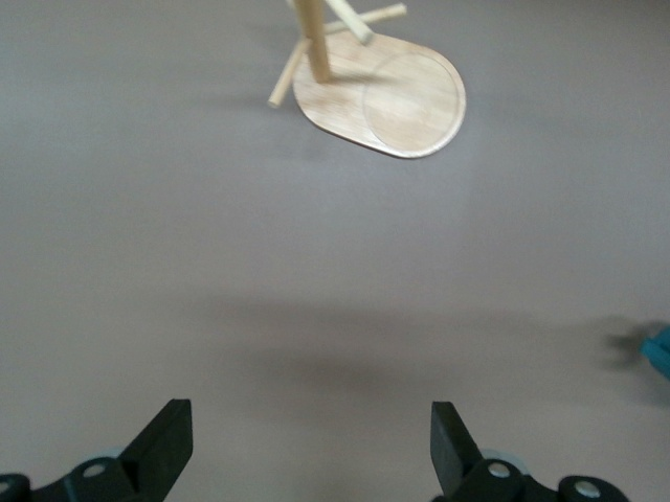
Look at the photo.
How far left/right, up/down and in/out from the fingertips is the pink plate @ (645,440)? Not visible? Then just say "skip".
skip
